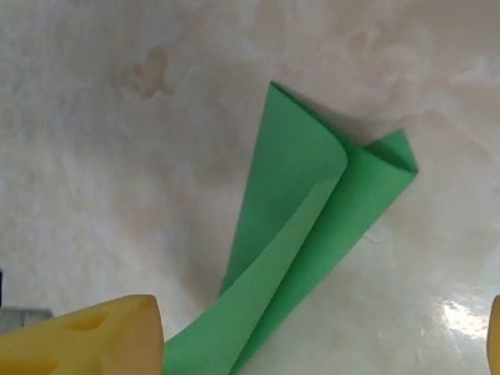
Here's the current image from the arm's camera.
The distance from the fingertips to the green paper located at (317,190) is 0.114 m.
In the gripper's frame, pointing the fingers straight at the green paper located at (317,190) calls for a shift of 0.002 m left and 0.043 m down.
